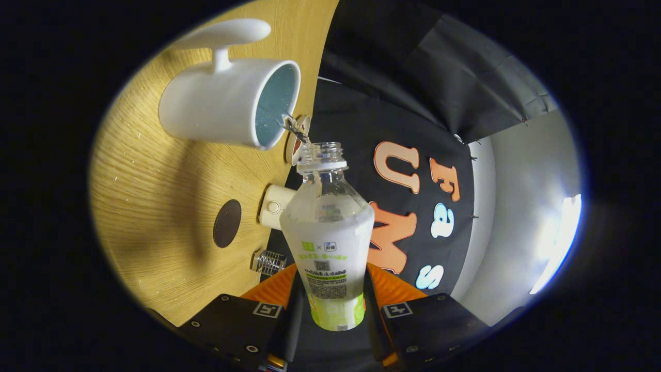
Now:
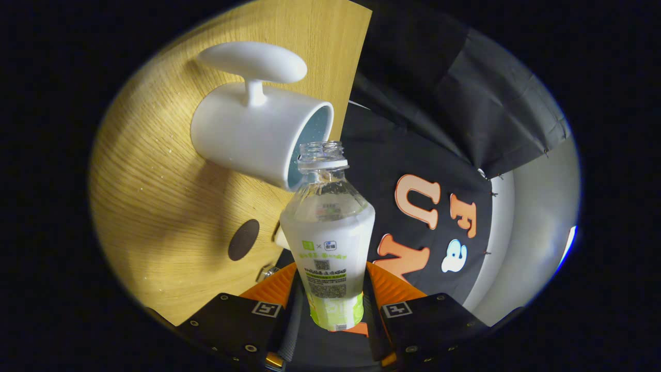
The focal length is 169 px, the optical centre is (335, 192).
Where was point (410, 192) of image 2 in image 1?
[388, 158]
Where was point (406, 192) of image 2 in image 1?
[384, 159]
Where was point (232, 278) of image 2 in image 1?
[225, 268]
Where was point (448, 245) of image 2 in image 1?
[434, 209]
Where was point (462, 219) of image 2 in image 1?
[445, 183]
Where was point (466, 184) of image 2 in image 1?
[444, 148]
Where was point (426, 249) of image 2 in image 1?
[413, 214]
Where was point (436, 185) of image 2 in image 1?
[413, 150]
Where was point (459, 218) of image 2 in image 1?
[441, 181]
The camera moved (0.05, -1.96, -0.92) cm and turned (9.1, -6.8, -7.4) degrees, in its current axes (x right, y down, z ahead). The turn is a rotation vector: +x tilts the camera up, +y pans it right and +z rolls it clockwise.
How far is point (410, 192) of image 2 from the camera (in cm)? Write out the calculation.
Match in image 1: (388, 158)
Lens distortion: too large to triangulate
Depth by eye ~ 82.2 cm
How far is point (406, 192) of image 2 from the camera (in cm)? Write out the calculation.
Match in image 1: (384, 159)
Lens distortion: small
Corrected for the turn = (384, 159) rotated by (-9.1, 6.8, 7.4) degrees = (408, 193)
Parallax in x = 408 - 406 = 2 px, too small to triangulate
Depth by eye ~ 81.5 cm
